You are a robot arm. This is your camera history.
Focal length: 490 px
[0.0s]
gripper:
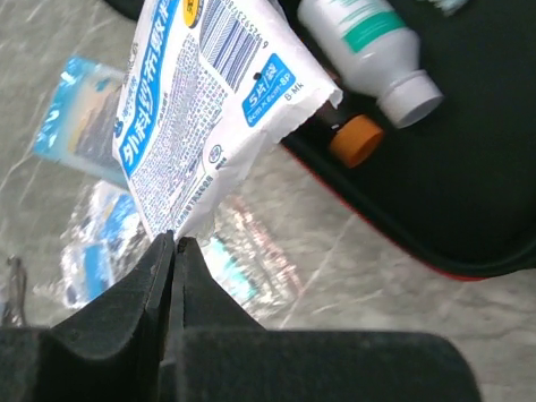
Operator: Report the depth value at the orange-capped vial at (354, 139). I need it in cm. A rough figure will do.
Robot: about 29 cm
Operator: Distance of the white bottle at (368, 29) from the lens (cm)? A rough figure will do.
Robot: about 29 cm
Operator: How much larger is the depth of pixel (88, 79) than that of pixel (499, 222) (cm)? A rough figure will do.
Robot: about 11 cm
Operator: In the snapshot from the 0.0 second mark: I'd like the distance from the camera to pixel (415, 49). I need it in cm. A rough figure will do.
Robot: about 29 cm
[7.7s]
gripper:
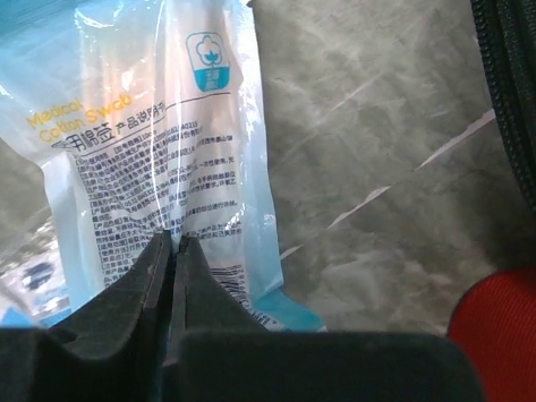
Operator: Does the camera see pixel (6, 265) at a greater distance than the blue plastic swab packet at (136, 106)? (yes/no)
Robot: yes
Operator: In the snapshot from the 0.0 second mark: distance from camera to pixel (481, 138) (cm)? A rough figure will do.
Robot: about 31 cm
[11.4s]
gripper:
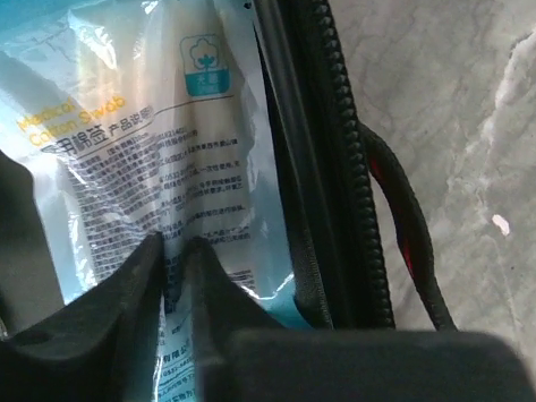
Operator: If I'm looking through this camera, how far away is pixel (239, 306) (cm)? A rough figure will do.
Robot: about 9 cm
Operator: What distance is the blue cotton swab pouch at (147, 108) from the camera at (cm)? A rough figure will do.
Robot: about 14 cm
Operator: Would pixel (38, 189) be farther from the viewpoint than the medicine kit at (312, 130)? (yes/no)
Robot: yes
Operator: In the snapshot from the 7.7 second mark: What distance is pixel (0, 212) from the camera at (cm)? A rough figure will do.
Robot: about 19 cm
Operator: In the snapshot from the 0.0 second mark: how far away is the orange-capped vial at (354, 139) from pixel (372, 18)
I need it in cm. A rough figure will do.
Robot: about 7 cm
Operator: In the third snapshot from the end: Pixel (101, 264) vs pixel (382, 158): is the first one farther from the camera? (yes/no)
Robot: yes
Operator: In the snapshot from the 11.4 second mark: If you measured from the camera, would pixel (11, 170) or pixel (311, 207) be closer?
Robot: pixel (311, 207)
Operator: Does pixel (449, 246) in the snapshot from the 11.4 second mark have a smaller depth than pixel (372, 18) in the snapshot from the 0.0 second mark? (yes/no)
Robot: yes
